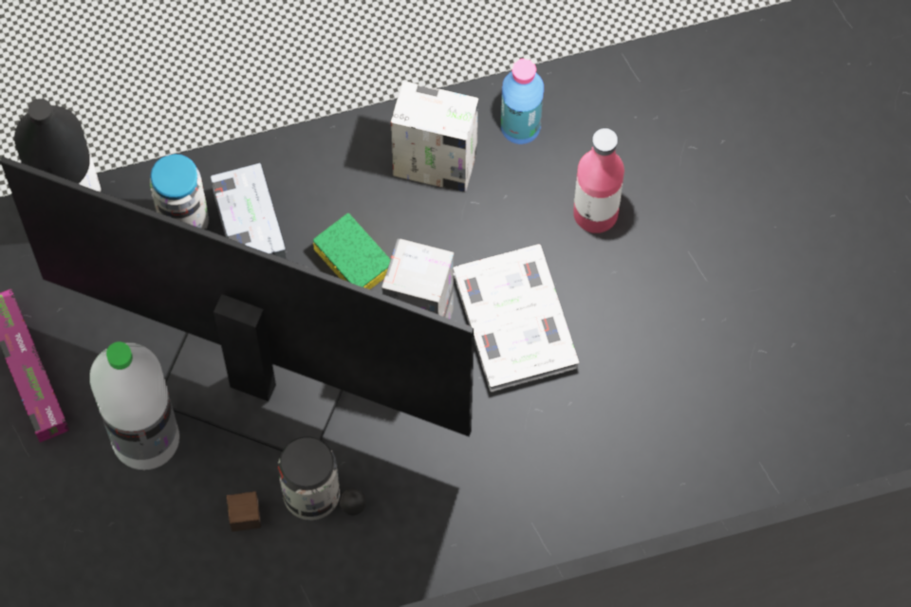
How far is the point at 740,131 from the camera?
3678mm

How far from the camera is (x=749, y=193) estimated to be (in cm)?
364.4

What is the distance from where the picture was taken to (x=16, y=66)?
4710 millimetres

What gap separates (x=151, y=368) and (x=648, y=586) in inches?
25.90

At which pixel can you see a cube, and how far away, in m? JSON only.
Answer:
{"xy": [243, 511], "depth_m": 3.436}

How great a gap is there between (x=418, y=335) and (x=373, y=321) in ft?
0.188

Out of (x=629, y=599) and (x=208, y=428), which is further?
(x=208, y=428)

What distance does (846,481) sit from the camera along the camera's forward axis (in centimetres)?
349.4

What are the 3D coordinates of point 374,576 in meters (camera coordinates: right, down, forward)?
(-0.104, 0.348, 3.444)

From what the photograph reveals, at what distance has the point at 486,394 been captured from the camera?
353.6 centimetres

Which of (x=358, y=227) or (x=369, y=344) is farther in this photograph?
(x=358, y=227)

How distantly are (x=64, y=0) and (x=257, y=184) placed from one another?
132.2 centimetres

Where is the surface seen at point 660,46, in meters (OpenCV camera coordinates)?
(0.284, -0.355, 3.725)

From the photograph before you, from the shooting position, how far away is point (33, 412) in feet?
11.436

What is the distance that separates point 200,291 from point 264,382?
0.196 metres

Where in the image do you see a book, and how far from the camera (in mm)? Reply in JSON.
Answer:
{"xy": [515, 318], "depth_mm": 3552}

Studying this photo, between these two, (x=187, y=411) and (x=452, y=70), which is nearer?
(x=187, y=411)

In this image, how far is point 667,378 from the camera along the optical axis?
3.545 meters

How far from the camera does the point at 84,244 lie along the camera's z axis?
3315 mm
